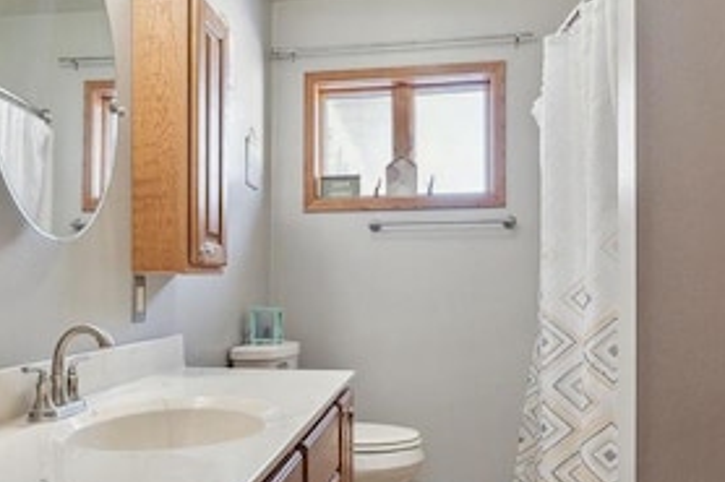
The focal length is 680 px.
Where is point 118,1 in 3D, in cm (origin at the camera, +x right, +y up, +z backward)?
(-64, 62, -178)

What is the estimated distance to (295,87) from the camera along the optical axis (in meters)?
3.30

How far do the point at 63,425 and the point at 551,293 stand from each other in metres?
1.75

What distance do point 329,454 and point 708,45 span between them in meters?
1.17

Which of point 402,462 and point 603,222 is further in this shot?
point 402,462

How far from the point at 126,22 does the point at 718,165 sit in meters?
1.48

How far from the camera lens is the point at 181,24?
1850 millimetres

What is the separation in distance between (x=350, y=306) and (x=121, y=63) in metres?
1.71

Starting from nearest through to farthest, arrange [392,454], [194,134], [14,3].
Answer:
[14,3], [194,134], [392,454]

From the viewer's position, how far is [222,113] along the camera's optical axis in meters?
2.14

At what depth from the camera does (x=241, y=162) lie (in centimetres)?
275

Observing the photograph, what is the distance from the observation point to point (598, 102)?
2125 millimetres

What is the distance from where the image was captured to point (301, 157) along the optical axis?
10.7ft

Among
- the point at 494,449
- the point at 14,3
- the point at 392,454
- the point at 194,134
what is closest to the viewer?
the point at 14,3

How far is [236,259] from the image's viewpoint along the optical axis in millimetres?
2719

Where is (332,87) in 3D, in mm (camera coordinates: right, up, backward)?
(-156, 726, -3296)

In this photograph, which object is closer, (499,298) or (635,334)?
(635,334)

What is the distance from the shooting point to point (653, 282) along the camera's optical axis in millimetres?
1433

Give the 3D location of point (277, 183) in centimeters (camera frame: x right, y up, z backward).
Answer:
(-42, 27, -327)

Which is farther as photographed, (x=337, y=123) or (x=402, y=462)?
(x=337, y=123)

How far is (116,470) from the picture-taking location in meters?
0.88

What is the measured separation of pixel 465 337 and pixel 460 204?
61 centimetres

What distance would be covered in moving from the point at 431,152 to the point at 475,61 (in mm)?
454
